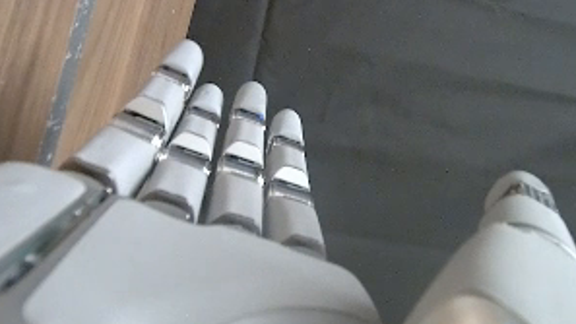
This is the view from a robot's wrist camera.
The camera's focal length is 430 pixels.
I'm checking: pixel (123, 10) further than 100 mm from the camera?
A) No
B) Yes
B
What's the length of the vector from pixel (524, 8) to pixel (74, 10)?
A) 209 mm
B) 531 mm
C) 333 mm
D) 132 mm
B
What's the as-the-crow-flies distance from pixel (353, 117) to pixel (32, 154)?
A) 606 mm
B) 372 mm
B
